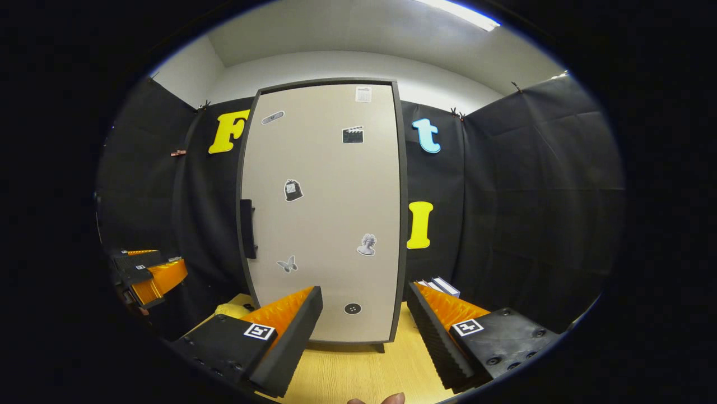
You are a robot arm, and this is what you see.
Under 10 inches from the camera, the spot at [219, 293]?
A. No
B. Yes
A
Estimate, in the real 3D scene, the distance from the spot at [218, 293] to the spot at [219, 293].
0.4 inches.
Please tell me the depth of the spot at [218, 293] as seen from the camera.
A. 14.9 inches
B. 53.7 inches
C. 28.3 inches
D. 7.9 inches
C
